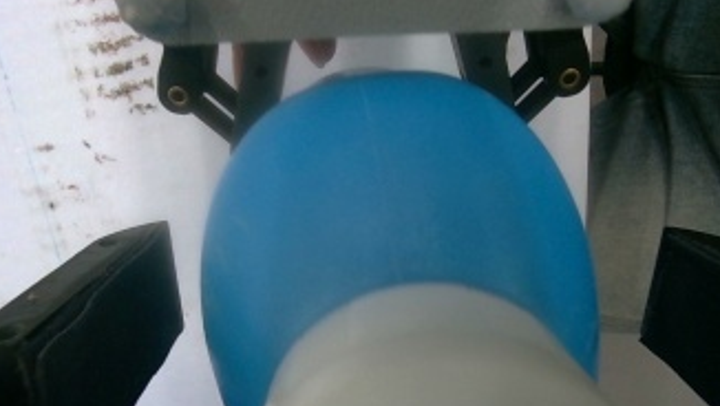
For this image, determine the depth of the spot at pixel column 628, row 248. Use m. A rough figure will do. That's 0.37 m.
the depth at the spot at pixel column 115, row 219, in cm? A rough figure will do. Close to 27 cm.
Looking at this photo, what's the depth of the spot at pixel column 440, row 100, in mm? The spot at pixel column 440, row 100 sits about 83 mm away.
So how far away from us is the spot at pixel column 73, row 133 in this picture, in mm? It's about 255 mm away.
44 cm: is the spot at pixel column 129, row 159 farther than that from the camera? no
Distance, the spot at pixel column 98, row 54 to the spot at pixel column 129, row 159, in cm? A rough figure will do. About 5 cm, straight-line.
